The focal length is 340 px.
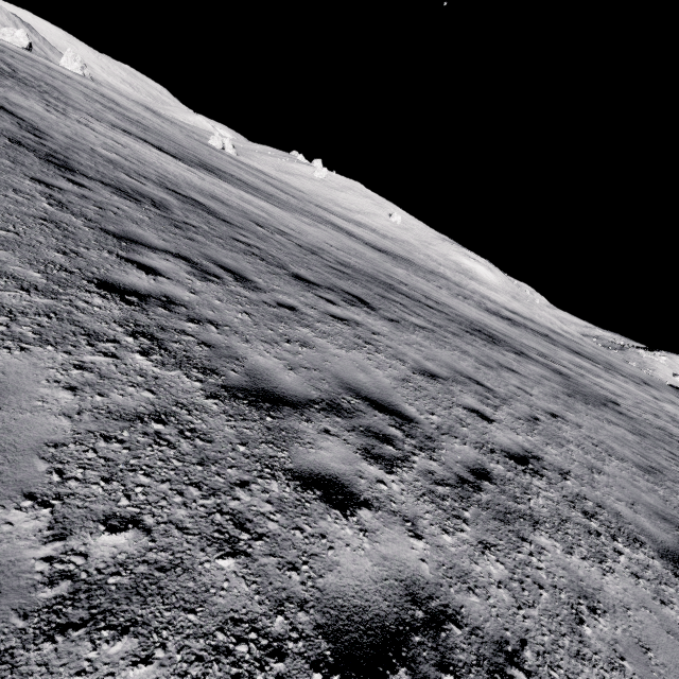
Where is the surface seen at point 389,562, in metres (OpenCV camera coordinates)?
(0.35, 1.55, 2.36)

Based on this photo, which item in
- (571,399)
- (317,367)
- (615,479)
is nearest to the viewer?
(317,367)

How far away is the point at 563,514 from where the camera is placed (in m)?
4.19

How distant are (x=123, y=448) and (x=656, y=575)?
18.6ft

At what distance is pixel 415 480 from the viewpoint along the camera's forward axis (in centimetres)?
339

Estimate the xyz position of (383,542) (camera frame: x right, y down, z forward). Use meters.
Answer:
(0.32, 1.49, 2.49)

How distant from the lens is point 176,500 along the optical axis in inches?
79.9

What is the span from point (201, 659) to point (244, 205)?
17996 mm

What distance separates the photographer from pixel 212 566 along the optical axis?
180 cm

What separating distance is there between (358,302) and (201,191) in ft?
31.5

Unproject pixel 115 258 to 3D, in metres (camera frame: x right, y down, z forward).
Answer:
(-3.09, -1.12, 4.67)

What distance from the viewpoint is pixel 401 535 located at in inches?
104

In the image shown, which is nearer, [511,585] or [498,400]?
[511,585]

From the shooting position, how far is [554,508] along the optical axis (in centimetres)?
420

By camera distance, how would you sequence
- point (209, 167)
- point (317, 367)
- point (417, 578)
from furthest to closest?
point (209, 167), point (317, 367), point (417, 578)

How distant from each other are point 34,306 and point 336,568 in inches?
129

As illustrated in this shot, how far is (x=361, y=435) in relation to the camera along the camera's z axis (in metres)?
3.64

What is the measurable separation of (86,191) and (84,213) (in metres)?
1.72

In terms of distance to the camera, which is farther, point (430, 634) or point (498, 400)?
point (498, 400)

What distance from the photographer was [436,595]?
2301 mm

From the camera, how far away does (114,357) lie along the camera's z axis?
2.89m

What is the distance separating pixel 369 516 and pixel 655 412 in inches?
976

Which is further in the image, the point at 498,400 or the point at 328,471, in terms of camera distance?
the point at 498,400
